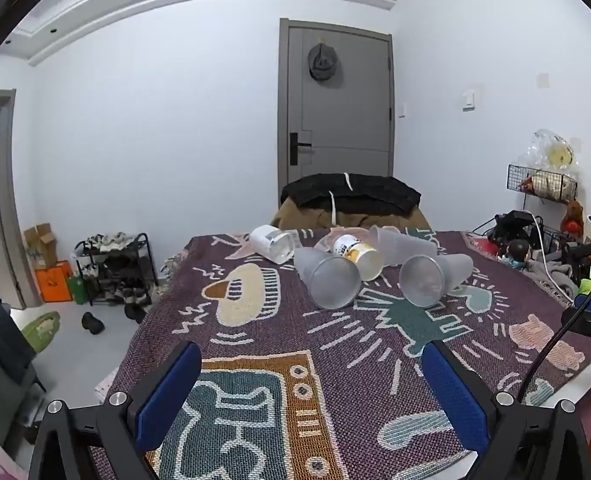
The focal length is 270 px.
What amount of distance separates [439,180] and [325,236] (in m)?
1.104

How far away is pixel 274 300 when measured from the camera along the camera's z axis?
0.432 meters

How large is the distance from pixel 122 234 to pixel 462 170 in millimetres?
2242

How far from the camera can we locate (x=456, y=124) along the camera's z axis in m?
1.149

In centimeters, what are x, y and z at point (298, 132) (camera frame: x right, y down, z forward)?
(1.6, -76.6, 177.8)

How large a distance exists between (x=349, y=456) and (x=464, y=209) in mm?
1367

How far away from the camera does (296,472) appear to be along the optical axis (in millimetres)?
155

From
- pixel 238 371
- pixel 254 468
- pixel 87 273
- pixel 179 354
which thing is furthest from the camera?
pixel 87 273

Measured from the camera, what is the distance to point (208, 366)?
27.9cm

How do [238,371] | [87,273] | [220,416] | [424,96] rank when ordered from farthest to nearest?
[87,273]
[424,96]
[238,371]
[220,416]

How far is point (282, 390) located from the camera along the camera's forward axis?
0.812 ft

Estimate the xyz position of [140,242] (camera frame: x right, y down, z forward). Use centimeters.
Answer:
(-115.3, -0.6, 172.1)

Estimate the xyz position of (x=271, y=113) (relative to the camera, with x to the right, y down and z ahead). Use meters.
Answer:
(-0.179, -0.897, 1.714)

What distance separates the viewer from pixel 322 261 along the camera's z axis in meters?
0.382

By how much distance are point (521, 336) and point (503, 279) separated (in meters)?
0.234

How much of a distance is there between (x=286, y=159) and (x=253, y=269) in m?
1.426

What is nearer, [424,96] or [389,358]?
[389,358]

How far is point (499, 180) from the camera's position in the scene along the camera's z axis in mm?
913

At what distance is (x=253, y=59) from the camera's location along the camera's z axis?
155.9 cm

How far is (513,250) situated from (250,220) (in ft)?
5.554

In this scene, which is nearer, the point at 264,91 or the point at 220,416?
the point at 220,416

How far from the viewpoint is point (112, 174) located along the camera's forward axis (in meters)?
1.636
